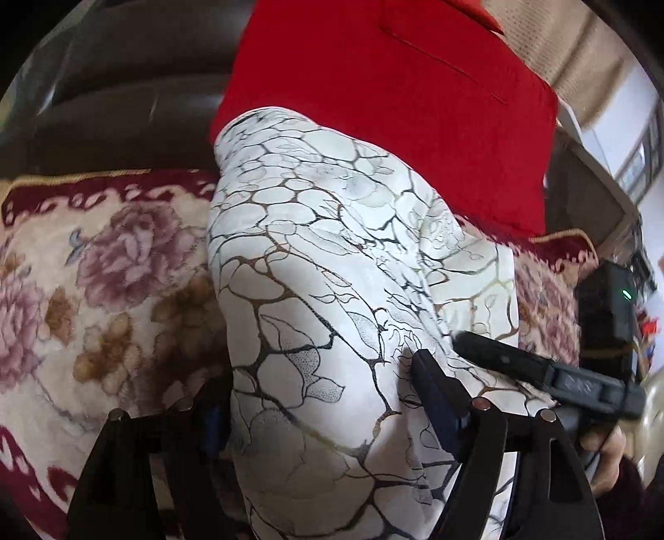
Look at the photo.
Give an estimate of the distance between point (418, 375) and point (371, 195). [inches] Tell me briefly.
I'd say 4.5 in.
Distance from camera: which is greater, point (509, 144) or point (127, 159)? Tell me briefly.
Point (509, 144) is the farther one.
Pick the farther one: point (168, 110) or point (272, 168). Tell me briefly.
That would be point (168, 110).
